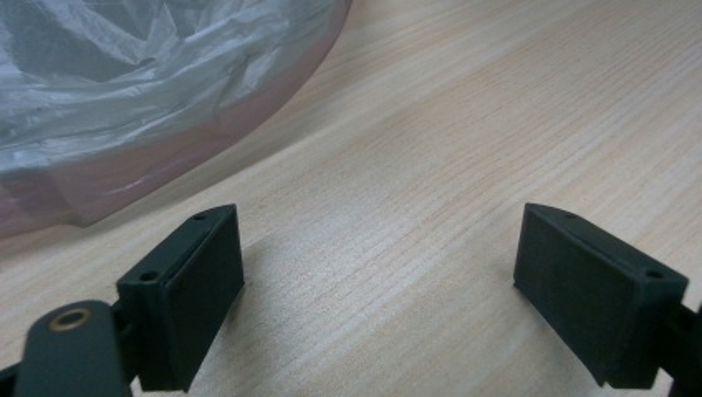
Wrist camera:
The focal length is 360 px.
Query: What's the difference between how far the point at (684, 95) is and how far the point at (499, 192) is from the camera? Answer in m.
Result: 0.023
